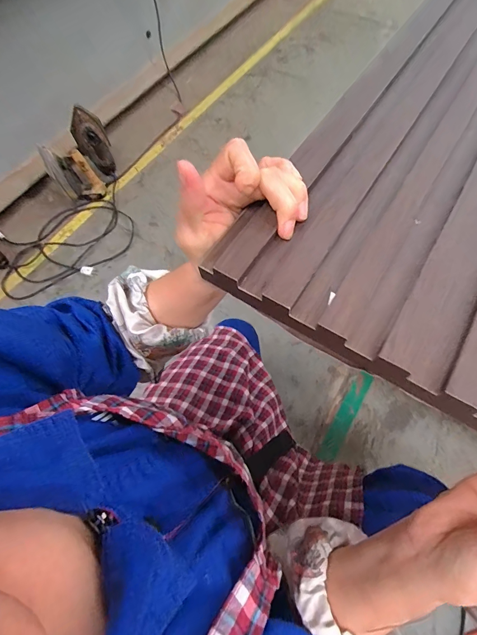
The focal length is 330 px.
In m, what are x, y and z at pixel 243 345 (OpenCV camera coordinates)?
(0.013, 0.058, 0.679)

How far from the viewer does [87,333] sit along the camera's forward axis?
324 millimetres

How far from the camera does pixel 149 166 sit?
4.726ft

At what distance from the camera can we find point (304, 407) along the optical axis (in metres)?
0.95

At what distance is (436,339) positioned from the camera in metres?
0.20

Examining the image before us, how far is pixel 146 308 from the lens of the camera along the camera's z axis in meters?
0.33

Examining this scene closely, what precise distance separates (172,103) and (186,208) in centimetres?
171.8

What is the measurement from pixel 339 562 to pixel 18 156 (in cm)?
153.5

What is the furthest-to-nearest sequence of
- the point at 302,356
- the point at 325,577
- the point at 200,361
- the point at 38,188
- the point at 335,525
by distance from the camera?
the point at 38,188, the point at 302,356, the point at 200,361, the point at 335,525, the point at 325,577

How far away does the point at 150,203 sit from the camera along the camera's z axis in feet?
4.28

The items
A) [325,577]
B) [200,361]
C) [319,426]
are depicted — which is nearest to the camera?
[325,577]

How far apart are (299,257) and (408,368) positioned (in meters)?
0.10

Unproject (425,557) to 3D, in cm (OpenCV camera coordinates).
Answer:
(13.0, 16.7, 22.2)

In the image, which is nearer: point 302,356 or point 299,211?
point 299,211

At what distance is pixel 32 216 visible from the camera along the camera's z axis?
128.8cm

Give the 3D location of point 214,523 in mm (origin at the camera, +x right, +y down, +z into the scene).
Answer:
(-19, 168, 273)

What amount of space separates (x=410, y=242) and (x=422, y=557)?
22.2 centimetres

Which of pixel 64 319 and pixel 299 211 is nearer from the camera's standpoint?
pixel 299 211

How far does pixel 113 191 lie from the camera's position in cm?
131.9

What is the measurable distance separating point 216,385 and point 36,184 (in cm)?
117.4

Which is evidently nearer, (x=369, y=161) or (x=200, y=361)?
(x=369, y=161)

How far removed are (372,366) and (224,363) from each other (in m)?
0.46

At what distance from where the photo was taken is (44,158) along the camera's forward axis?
1259 millimetres
